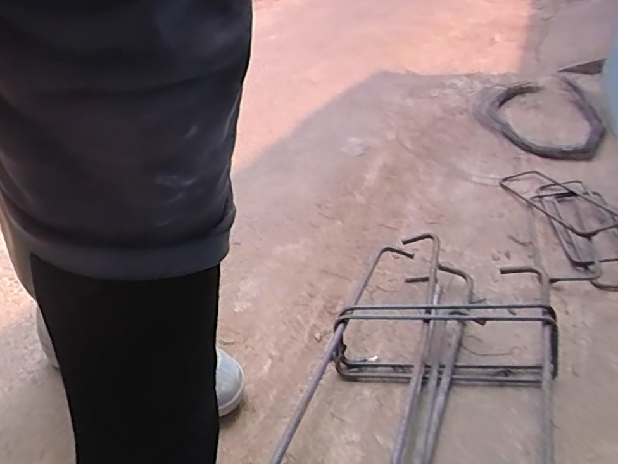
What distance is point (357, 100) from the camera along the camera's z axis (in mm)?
1328

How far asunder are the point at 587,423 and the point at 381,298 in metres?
0.271

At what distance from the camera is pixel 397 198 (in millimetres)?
907

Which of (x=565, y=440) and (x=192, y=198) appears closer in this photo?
(x=192, y=198)

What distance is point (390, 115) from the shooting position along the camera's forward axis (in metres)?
1.224

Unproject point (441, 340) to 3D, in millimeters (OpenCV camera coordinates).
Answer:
(156, 128, 596)

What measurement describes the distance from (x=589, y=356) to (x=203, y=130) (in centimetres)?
55.7

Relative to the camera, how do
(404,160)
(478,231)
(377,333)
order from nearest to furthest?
(377,333)
(478,231)
(404,160)

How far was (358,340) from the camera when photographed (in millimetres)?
618

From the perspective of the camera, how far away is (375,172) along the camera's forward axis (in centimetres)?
97.9

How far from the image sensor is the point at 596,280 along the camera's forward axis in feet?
2.166

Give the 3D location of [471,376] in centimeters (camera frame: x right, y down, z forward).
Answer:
(18.1, 16.2, 56.5)

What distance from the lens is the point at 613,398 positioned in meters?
0.526

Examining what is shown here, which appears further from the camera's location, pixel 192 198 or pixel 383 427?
pixel 383 427

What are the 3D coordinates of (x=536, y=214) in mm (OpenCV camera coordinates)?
(358, -28, 807)

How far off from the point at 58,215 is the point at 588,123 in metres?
1.113

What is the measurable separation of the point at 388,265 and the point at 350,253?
0.200ft

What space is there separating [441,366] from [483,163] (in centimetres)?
53.7

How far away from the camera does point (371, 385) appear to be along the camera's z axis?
1.837ft

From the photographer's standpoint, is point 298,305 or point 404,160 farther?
point 404,160

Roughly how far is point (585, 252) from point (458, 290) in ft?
0.612

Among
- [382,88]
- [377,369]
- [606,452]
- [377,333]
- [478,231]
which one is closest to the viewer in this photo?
[606,452]

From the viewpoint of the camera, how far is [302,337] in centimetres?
62.8
